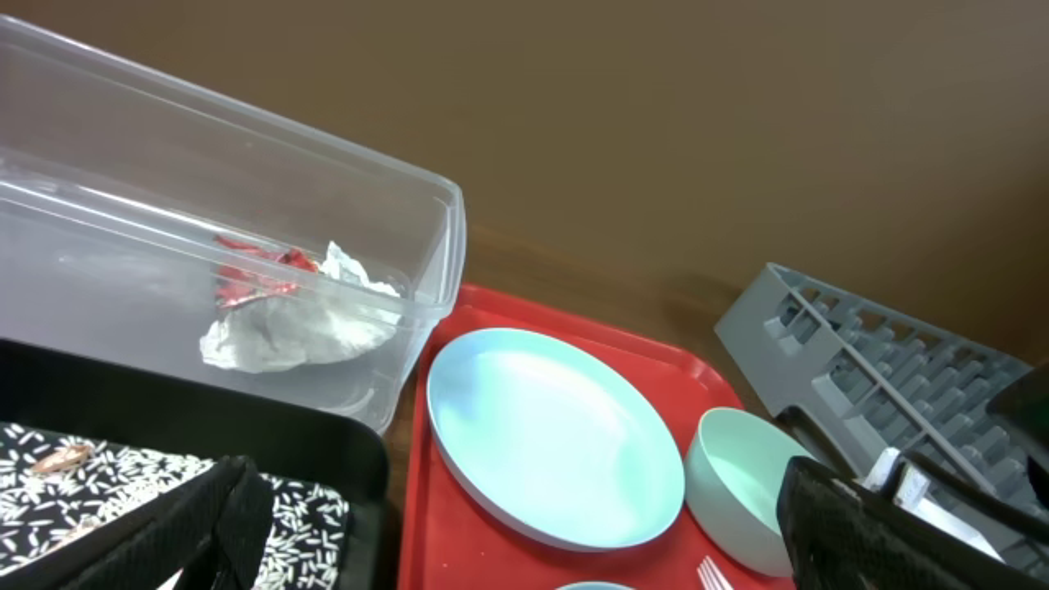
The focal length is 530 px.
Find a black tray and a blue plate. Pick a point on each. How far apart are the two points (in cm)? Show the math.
Black tray: pixel (71, 394), depth ≈ 23.3 cm
Blue plate: pixel (554, 441), depth ≈ 36.2 cm
Offset in the image plane ≈ 22.8 cm
Depth offset = 36.2 − 23.3 = 12.9 cm
Straight-line distance = √(offset in the image plane² + depth offset²) = √(22.8² + 12.9²) = 26.2 cm
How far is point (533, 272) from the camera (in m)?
0.578
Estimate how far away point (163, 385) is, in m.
0.239
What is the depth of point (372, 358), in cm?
34.1
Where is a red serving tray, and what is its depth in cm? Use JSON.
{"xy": [464, 554], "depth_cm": 26.8}
